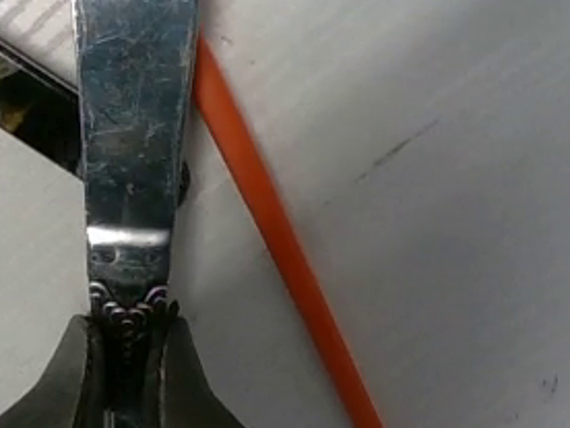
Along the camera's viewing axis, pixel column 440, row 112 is 5.5in out.
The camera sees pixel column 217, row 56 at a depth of 5.4in.
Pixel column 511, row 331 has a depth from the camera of 5.9in.
